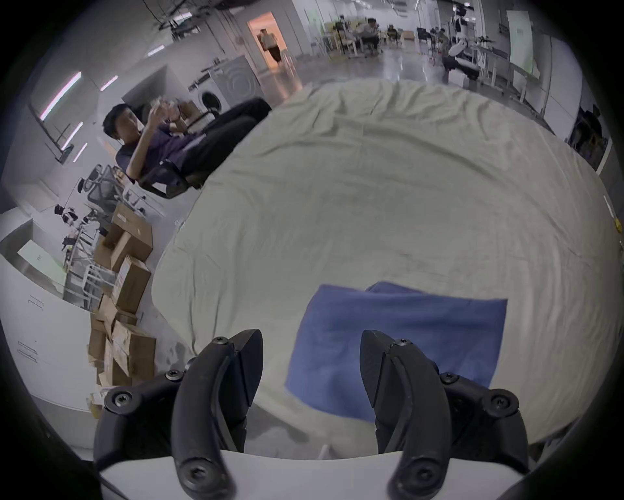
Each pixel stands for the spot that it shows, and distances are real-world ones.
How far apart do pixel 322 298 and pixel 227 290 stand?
19.3 centimetres

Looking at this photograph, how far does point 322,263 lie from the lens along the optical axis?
293 mm

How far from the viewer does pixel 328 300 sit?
241mm

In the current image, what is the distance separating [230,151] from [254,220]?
2.058ft

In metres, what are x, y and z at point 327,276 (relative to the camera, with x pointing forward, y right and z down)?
(0.281, 0.023, 0.039)

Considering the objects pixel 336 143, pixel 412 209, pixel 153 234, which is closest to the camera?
pixel 412 209

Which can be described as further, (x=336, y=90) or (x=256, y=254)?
(x=336, y=90)

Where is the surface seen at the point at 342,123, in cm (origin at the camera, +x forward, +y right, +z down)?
(45.5, 8.7, -37.2)

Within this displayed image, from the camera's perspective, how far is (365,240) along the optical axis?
28.9cm

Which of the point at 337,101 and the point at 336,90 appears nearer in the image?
the point at 337,101

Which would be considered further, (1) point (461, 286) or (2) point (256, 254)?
(2) point (256, 254)

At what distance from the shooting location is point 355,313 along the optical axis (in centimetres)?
22.2

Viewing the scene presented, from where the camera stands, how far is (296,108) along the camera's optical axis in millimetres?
615

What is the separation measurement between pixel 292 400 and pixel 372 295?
19.3 centimetres

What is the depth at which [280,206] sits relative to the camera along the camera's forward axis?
373 mm

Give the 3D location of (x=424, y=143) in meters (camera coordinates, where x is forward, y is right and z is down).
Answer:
(0.340, 0.268, -0.256)

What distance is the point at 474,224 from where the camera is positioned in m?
0.238

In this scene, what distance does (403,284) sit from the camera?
0.242 m

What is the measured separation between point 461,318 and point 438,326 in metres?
0.034

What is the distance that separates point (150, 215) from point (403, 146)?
3.227 m

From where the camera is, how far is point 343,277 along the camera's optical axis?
0.272 m

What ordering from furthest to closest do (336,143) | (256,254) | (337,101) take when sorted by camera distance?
(337,101) > (336,143) > (256,254)

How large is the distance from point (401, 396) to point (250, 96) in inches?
100.74
